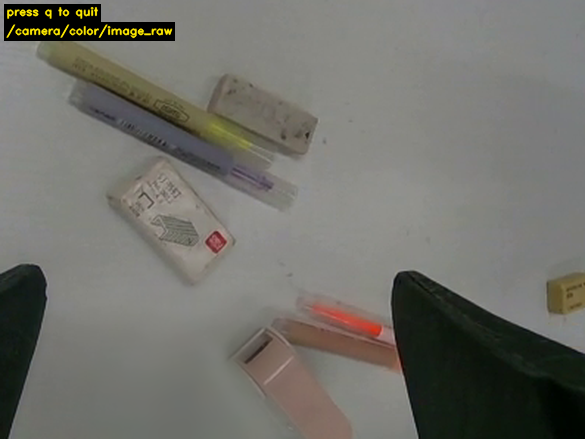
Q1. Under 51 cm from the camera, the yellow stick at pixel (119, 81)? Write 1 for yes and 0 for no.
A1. 1

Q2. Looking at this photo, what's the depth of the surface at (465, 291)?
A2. About 36.8 cm

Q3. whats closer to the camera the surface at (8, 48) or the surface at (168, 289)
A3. The surface at (8, 48)

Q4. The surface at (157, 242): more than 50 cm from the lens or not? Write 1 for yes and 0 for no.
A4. 0

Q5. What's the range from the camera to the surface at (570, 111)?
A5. About 40.4 cm

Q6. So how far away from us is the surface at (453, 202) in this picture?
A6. About 35.7 cm

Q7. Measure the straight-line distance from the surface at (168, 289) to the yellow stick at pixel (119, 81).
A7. About 9.8 cm

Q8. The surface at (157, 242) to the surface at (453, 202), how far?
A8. About 19.0 cm

